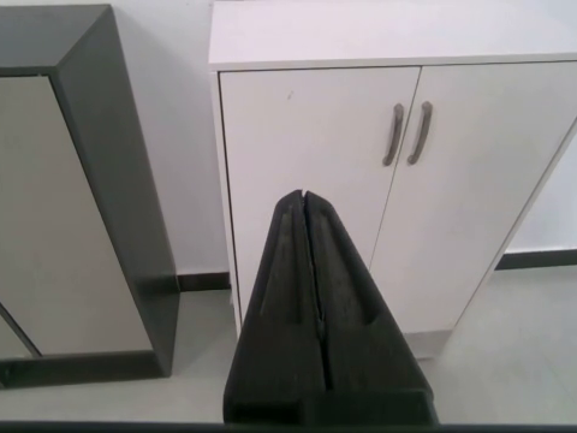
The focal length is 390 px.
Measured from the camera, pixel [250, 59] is 18.3 in away.
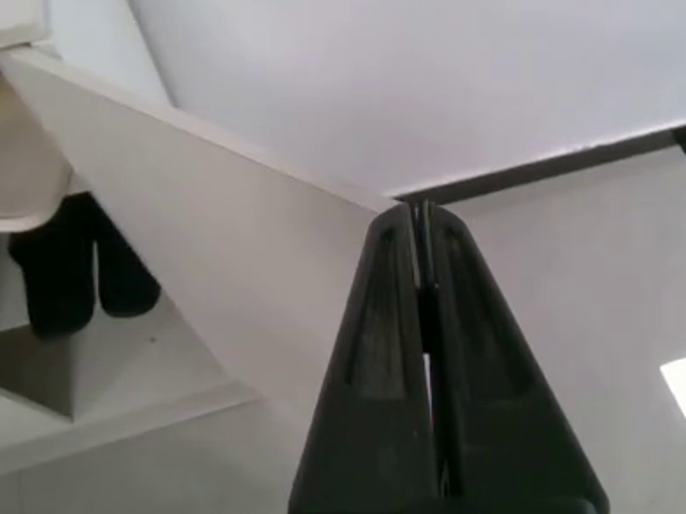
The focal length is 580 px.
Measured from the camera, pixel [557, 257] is 44.8 in away.
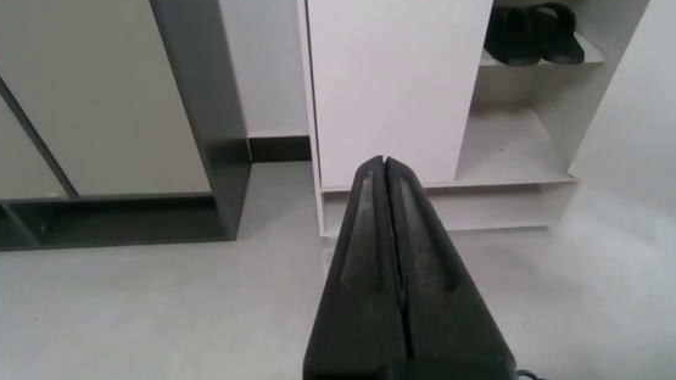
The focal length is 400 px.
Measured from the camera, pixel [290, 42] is 33.1 in away.
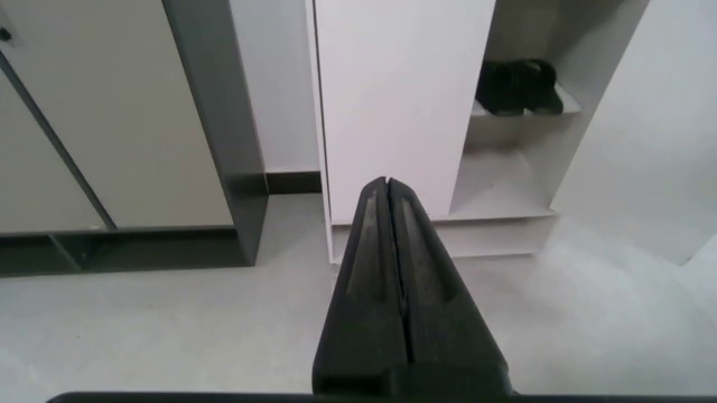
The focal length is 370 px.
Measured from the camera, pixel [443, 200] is 29.8 in away.
